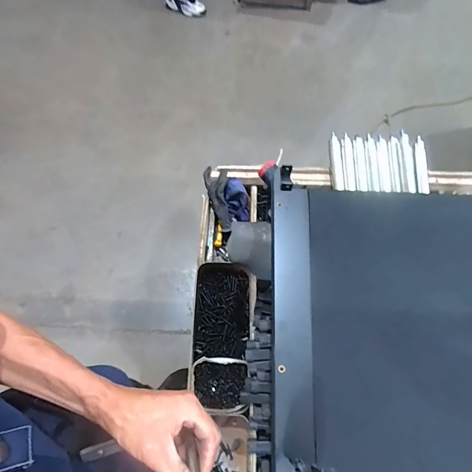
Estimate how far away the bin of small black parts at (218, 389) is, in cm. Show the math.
Edge pixels: (218, 357), (218, 414)
Actual span ≈ 12.1 cm
Span in the image = 414 − 357 = 57 px
Focal length ≈ 340 px
Depth = focal length × actual span / span in the image = 340 × 12.1 / 57 = 72.2 cm
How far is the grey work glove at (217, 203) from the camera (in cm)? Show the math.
Edge pixels: (210, 166), (226, 232)
Actual span ≈ 18.5 cm
Span in the image = √((226 − 210)² + (232 − 166)²) = 68 px
Depth = focal length × actual span / span in the image = 340 × 18.5 / 68 = 92.5 cm
